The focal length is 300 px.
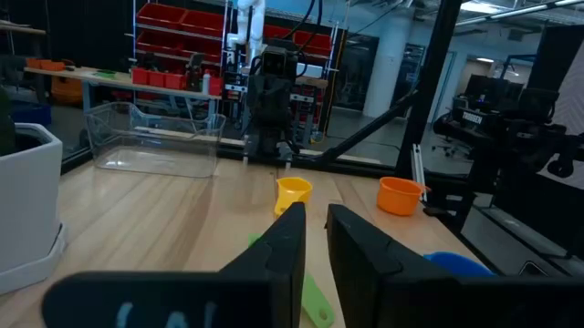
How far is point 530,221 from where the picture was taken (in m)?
2.894

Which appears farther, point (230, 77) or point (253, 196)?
point (230, 77)

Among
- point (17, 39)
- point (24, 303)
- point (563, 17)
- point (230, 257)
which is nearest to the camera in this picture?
point (24, 303)

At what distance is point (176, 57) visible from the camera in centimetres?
340.4

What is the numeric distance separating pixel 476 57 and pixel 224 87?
3.984 metres

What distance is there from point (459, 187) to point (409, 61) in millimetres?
4531

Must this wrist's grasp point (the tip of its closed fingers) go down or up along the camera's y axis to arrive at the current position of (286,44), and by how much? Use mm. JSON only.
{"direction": "up", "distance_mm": 272}

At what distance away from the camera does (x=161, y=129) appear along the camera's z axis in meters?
0.597

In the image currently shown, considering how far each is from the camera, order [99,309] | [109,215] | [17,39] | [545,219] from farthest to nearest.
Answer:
[17,39] → [545,219] → [109,215] → [99,309]

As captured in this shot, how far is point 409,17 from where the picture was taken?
4614 millimetres

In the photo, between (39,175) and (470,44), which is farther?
(470,44)

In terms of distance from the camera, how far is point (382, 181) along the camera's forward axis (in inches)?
25.59

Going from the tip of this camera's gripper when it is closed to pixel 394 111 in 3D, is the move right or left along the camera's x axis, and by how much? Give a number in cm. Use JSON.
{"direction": "right", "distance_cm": 24.9}

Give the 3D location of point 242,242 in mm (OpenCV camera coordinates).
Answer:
(-73, 107, 421)

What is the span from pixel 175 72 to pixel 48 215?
11.106ft

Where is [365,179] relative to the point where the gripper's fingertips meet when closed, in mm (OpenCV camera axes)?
(178, 11, 670)

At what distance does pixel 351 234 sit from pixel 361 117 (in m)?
4.938

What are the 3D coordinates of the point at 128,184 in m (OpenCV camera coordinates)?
(-0.299, 0.031, 0.530)

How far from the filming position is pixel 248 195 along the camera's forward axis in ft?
1.869

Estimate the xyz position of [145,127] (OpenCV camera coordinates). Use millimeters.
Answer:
(-304, -83, 604)

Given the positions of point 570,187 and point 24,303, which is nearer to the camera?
point 24,303

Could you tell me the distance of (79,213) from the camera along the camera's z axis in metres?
0.421

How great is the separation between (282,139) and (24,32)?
436.0cm

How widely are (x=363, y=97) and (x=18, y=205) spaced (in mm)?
4938

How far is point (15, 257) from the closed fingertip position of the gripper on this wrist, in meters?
0.333

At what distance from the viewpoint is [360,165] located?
0.832 meters

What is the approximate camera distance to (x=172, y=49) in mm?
3490
